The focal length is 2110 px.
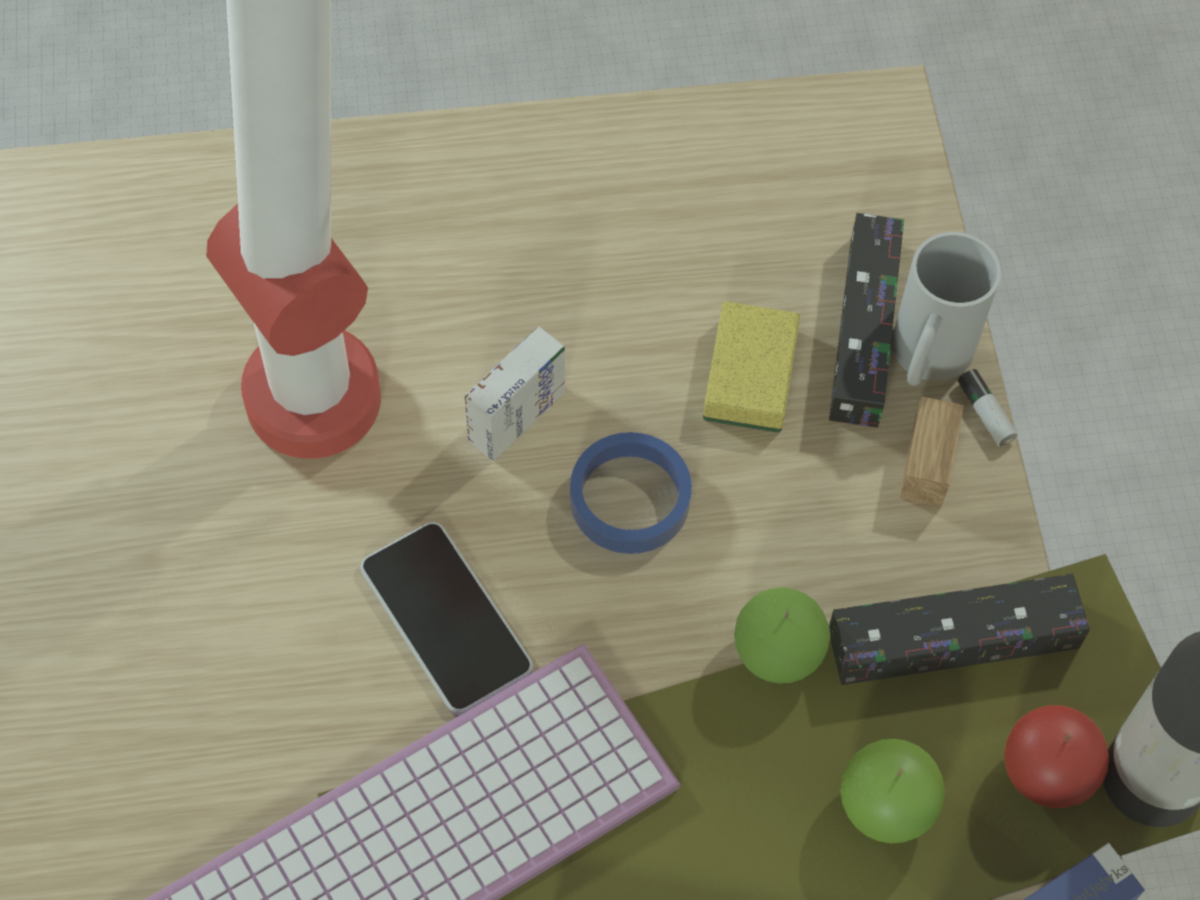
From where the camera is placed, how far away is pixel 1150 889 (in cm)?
227.7

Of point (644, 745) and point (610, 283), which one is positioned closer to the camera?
point (644, 745)

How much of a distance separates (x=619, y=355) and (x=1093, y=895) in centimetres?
57.4

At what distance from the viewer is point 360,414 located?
1.646 m

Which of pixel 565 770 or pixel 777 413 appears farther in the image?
pixel 777 413

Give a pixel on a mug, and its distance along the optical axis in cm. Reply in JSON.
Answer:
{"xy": [938, 324], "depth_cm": 161.9}

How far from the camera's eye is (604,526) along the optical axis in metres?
1.614

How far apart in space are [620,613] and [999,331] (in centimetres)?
114.1

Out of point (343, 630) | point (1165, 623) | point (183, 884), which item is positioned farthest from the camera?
point (1165, 623)

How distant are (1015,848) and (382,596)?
50.3 cm

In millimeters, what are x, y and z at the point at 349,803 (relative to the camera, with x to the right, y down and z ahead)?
(-179, 253, 1513)

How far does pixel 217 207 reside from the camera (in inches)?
69.91

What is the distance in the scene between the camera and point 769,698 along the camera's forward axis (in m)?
1.575

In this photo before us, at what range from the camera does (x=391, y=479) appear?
165.7 cm

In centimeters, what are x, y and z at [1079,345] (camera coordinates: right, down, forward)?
(59.0, -12.9, 259.9)

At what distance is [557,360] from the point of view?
1.638 meters

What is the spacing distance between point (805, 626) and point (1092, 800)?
0.807 feet

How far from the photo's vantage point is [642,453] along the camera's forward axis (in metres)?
1.663
